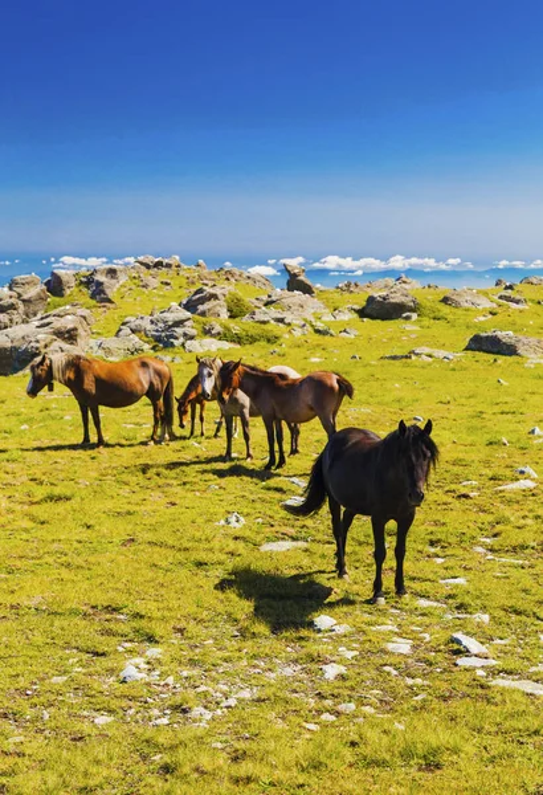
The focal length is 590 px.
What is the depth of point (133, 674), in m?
7.176
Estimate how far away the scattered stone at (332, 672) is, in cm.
738.7
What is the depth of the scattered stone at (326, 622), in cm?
872.7
